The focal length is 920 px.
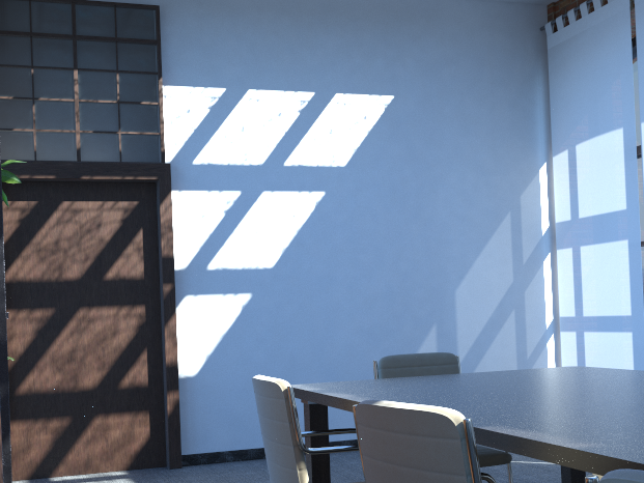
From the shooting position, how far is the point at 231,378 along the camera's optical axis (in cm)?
751

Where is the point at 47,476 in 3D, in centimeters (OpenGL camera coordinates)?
(-212, -181, -705)

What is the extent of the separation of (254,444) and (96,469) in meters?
1.27

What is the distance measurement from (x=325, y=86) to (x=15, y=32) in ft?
8.25

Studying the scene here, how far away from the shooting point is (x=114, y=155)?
7330 mm

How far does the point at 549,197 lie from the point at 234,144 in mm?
3012

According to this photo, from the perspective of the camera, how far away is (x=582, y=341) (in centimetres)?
807

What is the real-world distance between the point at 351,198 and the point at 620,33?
8.50 ft

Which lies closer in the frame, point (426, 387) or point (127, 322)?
point (426, 387)

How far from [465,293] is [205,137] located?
2.67 meters

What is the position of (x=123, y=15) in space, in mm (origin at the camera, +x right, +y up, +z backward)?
(-1568, 1790, -7457)

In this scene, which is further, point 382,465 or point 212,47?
point 212,47

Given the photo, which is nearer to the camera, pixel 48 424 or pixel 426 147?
pixel 48 424

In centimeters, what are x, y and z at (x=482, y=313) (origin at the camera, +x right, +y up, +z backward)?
(146, -65, -828)

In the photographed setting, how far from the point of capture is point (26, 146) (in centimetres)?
713

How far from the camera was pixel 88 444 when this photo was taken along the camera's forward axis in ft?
23.5

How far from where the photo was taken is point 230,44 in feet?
25.5

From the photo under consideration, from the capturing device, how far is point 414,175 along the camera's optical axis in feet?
26.8

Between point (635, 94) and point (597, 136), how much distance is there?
2.41 ft

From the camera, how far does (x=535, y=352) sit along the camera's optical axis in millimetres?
8412

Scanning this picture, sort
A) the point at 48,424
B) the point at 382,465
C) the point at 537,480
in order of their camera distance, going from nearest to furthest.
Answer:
1. the point at 382,465
2. the point at 537,480
3. the point at 48,424

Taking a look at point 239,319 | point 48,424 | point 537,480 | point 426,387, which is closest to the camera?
point 426,387

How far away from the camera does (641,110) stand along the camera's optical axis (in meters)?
7.31
